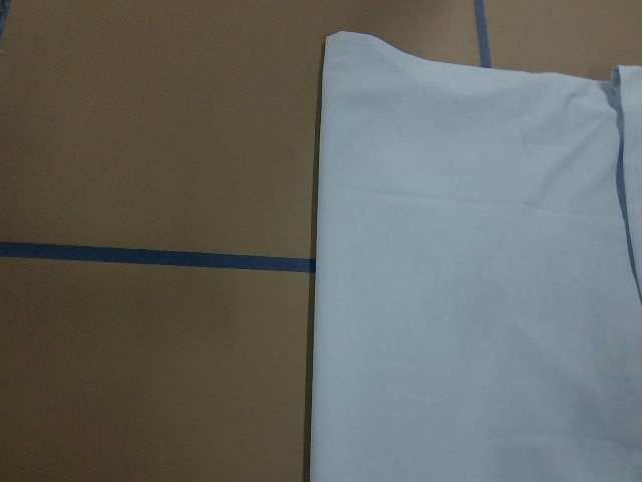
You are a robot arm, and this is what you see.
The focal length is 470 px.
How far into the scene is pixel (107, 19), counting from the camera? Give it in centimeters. Roughly 36.4 centimeters.
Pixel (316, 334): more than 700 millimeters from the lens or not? no
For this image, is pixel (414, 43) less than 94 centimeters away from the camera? yes
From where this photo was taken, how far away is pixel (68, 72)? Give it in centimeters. Close to 34.5 centimeters.
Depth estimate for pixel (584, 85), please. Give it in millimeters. Roughly 427 millimeters from the viewpoint.
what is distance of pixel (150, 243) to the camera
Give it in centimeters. 31.7 centimeters or so.
